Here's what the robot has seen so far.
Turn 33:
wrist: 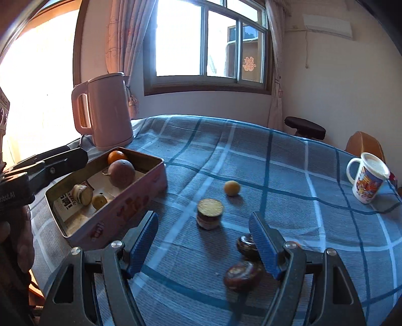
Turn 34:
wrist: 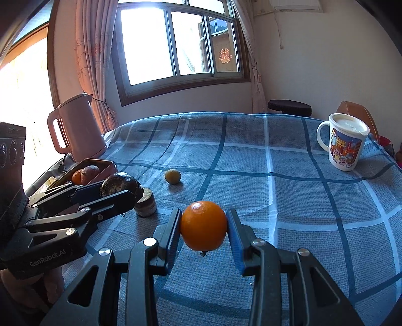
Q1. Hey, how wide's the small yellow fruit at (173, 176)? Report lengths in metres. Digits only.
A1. 0.029

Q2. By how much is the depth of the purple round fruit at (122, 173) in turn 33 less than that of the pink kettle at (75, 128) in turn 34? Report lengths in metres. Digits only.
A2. 0.121

